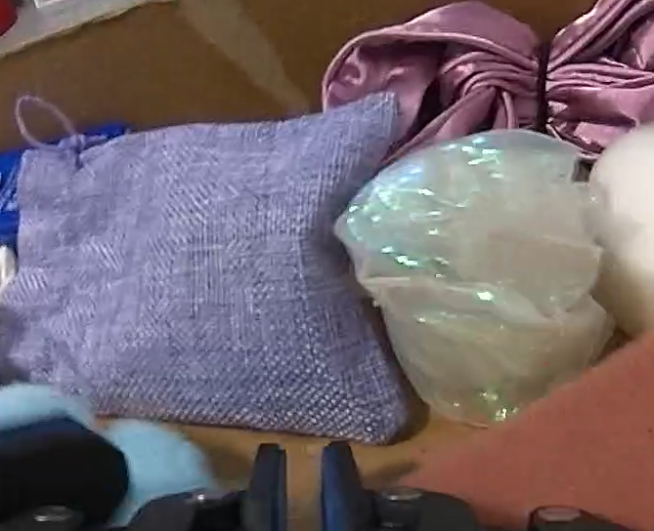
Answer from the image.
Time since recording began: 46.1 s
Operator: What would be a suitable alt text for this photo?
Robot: A gripper reaches towards a purple woven pouch and a shimmering, translucent bundle in a cardboard box.
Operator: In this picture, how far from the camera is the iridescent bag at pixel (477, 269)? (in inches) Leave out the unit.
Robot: 5.9
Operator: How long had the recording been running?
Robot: The recording had been running for 46.1 seconds.
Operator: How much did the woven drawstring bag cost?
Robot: Can't tell from the photo
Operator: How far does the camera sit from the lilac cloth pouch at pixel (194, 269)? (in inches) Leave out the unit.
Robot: 7.4
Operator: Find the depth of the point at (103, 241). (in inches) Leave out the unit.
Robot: 8.6
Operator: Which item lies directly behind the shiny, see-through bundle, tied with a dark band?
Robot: The shiny pink fabric
